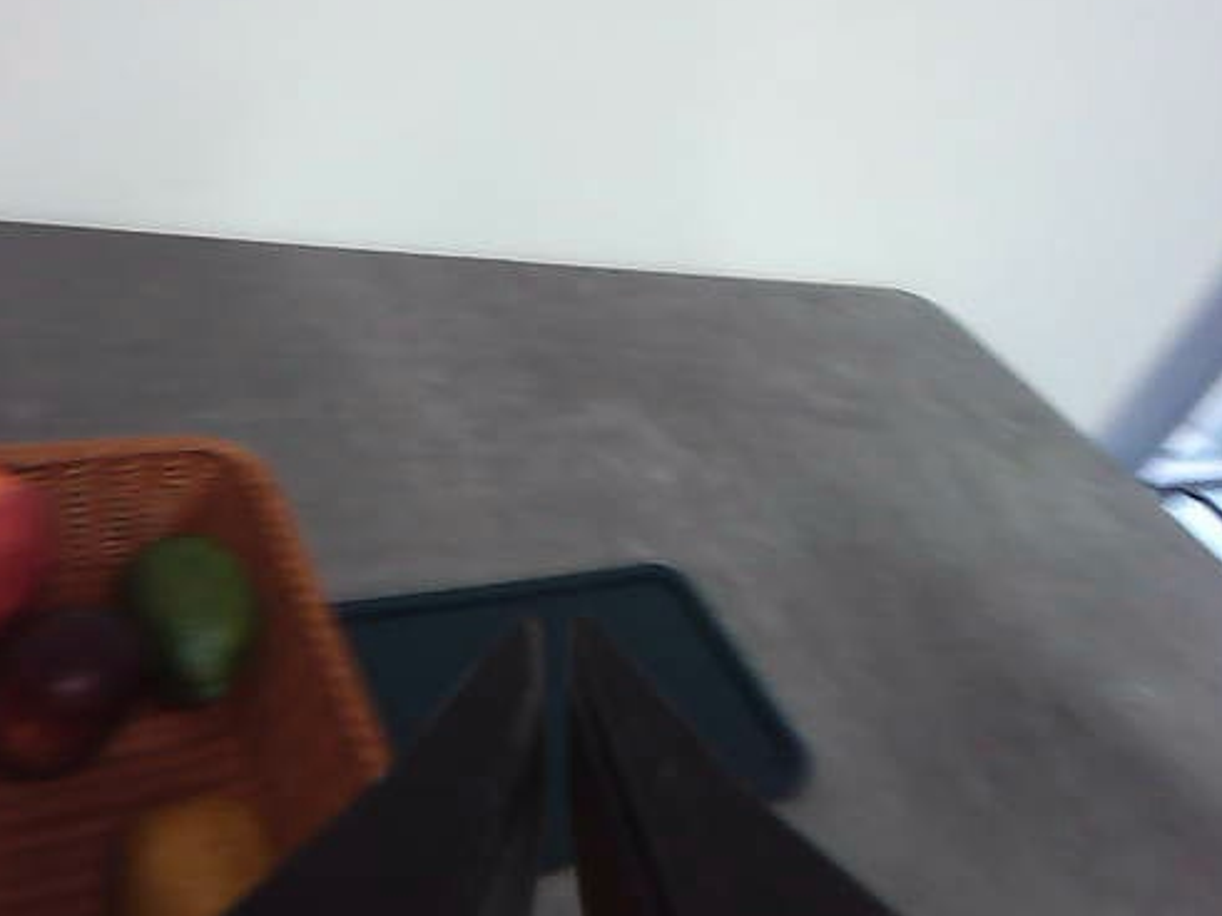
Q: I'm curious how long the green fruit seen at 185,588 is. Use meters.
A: Looks like 0.071m.
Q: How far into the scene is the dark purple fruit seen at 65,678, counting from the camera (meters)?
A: Approximately 0.429m.
